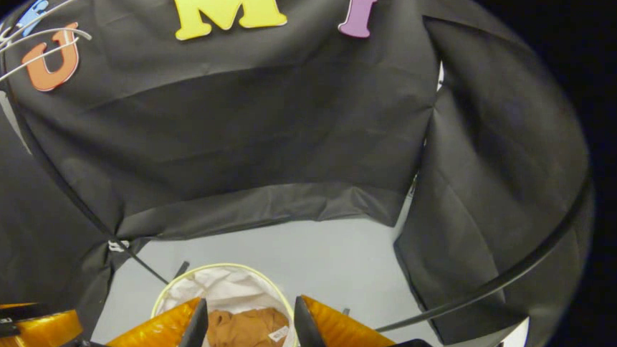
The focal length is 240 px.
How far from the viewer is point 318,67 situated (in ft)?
2.44

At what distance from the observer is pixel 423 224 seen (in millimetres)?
925

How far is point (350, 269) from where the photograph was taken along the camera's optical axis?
40.71 inches

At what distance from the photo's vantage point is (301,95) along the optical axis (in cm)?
80.5

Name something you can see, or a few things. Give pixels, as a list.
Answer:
- hamper (228, 283)
- bare white wire hanger (13, 72)

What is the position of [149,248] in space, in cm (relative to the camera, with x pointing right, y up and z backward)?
(-87.6, -45.6, -99.3)

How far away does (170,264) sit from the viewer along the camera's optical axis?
0.94m

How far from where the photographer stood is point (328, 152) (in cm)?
105.0

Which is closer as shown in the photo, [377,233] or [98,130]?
[98,130]

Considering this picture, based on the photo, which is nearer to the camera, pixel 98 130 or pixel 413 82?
pixel 98 130

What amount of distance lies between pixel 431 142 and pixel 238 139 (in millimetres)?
768

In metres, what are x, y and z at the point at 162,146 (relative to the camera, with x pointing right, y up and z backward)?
(-0.518, 0.133, -0.714)

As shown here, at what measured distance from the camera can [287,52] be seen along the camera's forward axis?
67.0 cm

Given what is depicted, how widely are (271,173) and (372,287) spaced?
77.8 centimetres

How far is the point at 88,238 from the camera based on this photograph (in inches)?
20.74

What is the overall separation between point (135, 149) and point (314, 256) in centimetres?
98.4

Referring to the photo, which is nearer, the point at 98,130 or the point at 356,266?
the point at 98,130

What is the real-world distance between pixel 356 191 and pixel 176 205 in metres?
0.94
